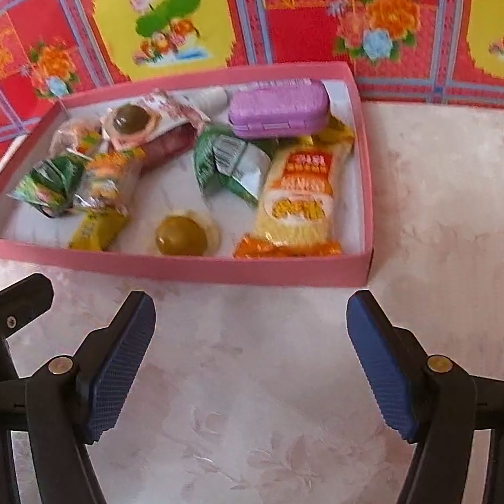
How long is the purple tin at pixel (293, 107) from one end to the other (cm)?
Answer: 5.6 cm end to end.
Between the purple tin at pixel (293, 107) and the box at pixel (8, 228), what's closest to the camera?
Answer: The purple tin, by the look of it.
